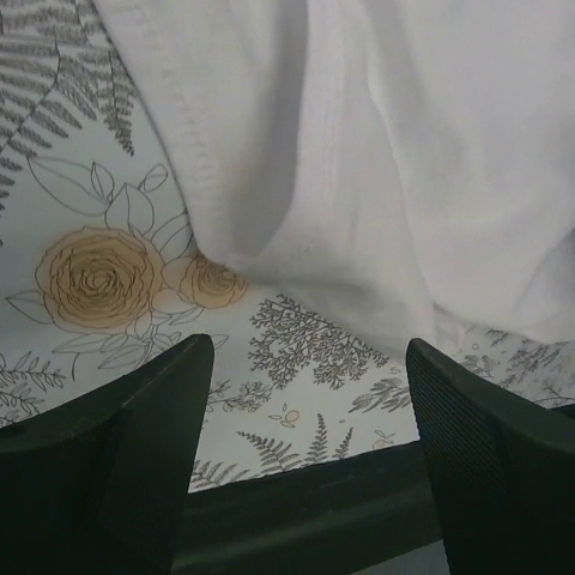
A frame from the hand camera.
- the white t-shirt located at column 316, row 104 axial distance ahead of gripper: 7 cm.
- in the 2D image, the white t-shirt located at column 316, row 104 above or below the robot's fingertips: Above.
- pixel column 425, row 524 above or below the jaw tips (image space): Below.
